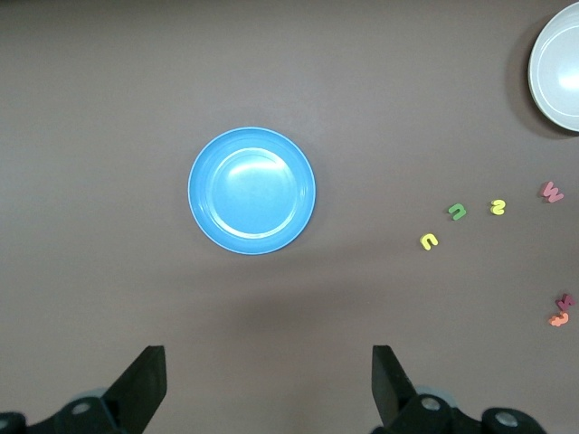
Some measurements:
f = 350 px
which direction should the robot hand go, and how much, to face the blue plate located at (251, 183) straight on Answer: Left: 54 mm, up: 87 mm
Forward gap along the gripper's pointing direction between gripper tips and the blue plate located at (251, 183)? Answer: 402 mm
